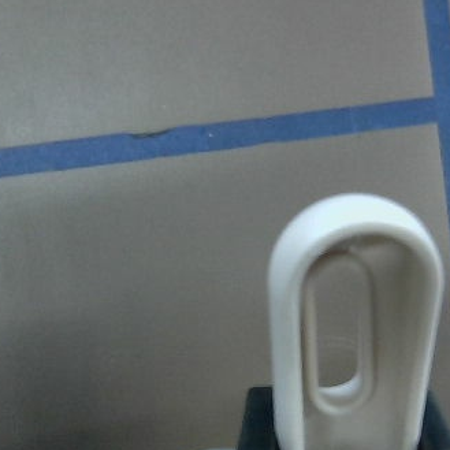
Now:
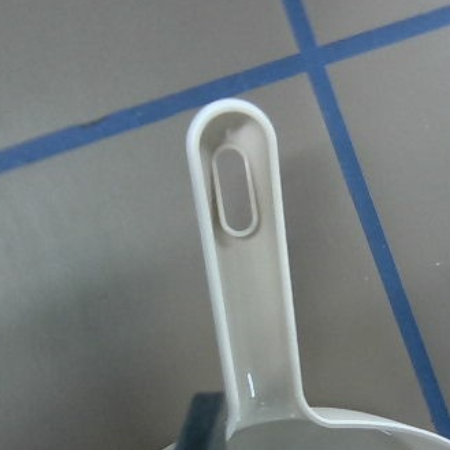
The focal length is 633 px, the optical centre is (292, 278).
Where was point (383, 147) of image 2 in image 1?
out of view
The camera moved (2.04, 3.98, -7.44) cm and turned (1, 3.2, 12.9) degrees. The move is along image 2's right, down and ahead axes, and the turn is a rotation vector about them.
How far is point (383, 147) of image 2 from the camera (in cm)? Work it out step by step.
Same point in image 1: out of view, so can't triangulate
Depth ≈ 32.5 cm
